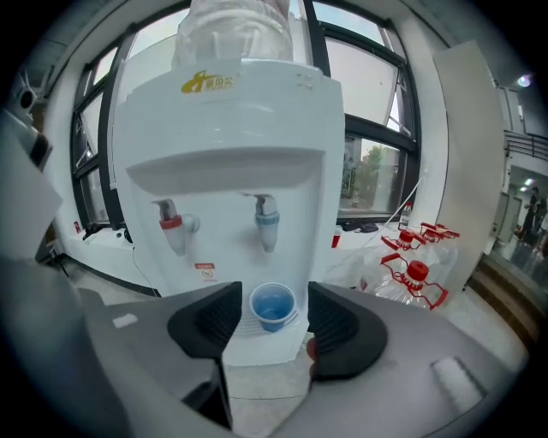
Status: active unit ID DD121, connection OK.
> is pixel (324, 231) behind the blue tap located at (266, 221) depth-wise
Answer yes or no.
Yes.
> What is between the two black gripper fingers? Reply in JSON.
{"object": "blue cup"}
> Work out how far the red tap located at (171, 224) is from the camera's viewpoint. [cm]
About 11.2 centimeters.
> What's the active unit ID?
The active unit ID is DD121.
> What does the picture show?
A wide-angle view from a gripper shows a white water dispenser in front of tall windows, with a blue cup between the gripper's jaws.
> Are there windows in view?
Yes, there are.
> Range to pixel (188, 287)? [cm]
About 19.7 centimeters.
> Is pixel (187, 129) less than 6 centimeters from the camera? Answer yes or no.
No.
